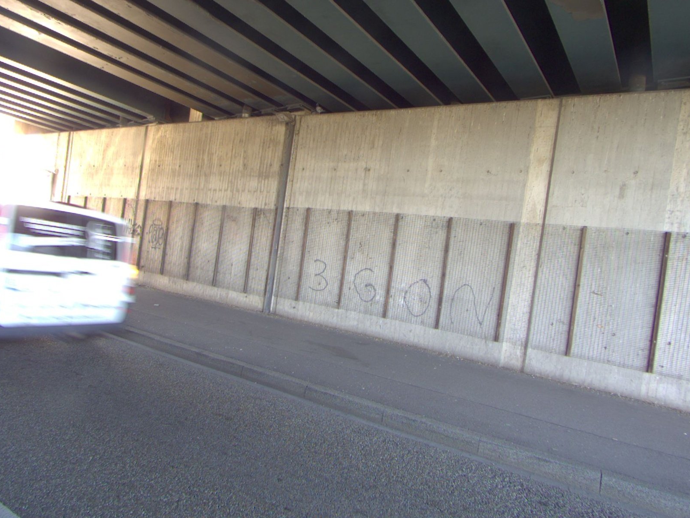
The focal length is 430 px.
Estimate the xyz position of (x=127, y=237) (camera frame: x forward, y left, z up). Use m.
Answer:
(5.30, 2.78, 0.26)

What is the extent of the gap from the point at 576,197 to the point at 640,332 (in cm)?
219

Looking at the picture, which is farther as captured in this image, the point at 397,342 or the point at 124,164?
the point at 124,164

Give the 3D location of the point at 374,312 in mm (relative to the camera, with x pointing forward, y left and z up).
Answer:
(8589, -579, -1033)

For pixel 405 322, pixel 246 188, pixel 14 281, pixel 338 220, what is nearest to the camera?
pixel 14 281

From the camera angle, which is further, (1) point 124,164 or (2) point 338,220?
(1) point 124,164

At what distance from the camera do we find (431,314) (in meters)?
8.04

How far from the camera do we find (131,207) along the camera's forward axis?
1260 centimetres

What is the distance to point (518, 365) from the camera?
7.32m

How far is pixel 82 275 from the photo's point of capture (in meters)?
4.78

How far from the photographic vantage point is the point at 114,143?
13.3 metres

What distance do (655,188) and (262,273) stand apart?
24.7ft

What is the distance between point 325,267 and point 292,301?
1.11m

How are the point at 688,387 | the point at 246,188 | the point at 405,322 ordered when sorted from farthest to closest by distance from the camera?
the point at 246,188, the point at 405,322, the point at 688,387

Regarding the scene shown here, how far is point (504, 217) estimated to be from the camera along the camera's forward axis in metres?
7.58

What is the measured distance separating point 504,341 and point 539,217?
6.88 feet

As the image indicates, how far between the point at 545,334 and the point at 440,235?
95.0 inches

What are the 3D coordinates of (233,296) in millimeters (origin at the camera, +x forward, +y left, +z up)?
(10366, 2756, -901)

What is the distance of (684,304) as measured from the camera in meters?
6.35

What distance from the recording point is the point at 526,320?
7328 mm

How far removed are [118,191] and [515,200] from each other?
1144 centimetres

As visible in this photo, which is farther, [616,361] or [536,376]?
[536,376]

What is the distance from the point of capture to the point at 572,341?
688 centimetres
